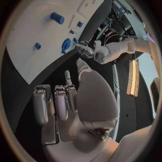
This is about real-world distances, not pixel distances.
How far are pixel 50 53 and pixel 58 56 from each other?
8.0 centimetres

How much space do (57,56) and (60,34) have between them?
0.396ft

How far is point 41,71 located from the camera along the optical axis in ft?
0.57

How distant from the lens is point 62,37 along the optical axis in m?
0.16

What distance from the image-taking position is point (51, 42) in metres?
0.13

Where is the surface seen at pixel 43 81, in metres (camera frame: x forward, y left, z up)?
(0.260, 0.256, -0.003)

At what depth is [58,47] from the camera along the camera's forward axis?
191mm

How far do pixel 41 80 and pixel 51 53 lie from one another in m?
0.16

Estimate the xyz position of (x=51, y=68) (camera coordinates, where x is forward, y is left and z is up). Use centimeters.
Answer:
(27.5, 19.9, 7.0)

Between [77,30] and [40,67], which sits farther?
[77,30]

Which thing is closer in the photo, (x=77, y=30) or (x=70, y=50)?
(x=77, y=30)

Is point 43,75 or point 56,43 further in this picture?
point 43,75

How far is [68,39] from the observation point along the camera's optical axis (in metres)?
0.20

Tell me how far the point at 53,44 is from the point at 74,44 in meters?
0.21

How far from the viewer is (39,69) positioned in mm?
156

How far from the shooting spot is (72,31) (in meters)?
0.17

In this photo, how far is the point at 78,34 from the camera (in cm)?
24.2

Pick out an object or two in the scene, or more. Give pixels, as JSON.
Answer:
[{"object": "board", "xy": [30, 37]}]
